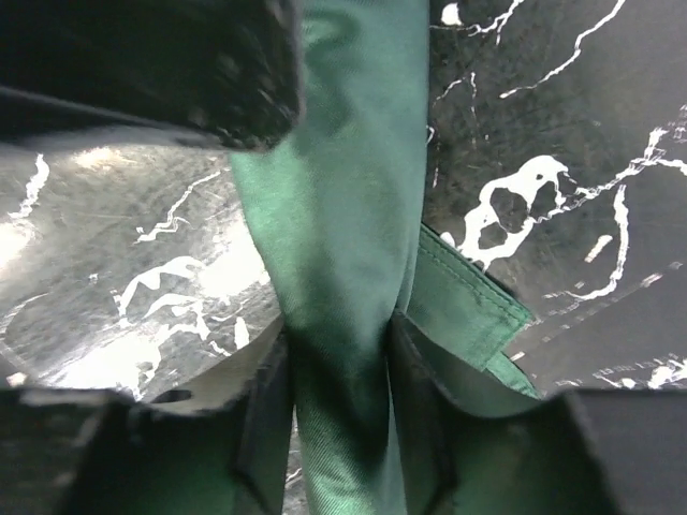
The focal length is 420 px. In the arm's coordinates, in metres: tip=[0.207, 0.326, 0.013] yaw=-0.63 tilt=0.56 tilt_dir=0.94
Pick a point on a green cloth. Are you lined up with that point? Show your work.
Green cloth: at (333, 201)
Where the gripper would land: (342, 316)
Gap right in the picture: about -0.001 m
Gap up in the picture: about 0.046 m
Picture right, in the arm's axes = (cos(yaw), sin(yaw)) = (cos(-0.63), sin(-0.63)) = (0.808, -0.589)
Picture up, in the arm's axes = (-sin(yaw), cos(yaw)) = (0.589, 0.808)
Move = gap right * picture right + gap up * picture up = -0.001 * (0.808, -0.589) + 0.046 * (0.589, 0.808) = (0.026, 0.038) m
Goal = tip + move = (0.207, 0.326) + (0.026, 0.038) = (0.233, 0.364) m
Length of the move = sqrt(0.026^2 + 0.038^2) = 0.046 m
Lined up (within 0.02 m)? 0.046 >= 0.02, so no
